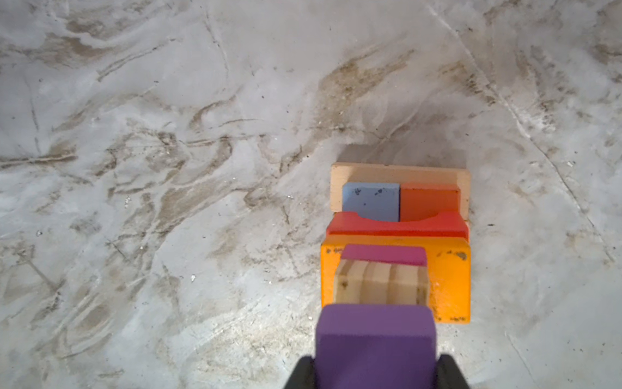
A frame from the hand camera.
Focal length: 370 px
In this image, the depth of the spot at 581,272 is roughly 18.6 centimetres.
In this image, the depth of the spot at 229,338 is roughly 24.8 centimetres.
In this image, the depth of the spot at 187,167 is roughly 23.6 centimetres.
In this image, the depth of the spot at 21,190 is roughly 26.7 centimetres.
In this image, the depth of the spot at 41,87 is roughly 25.1 centimetres.
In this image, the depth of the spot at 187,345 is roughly 25.6 centimetres.
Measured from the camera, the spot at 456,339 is 21.1 centimetres away.
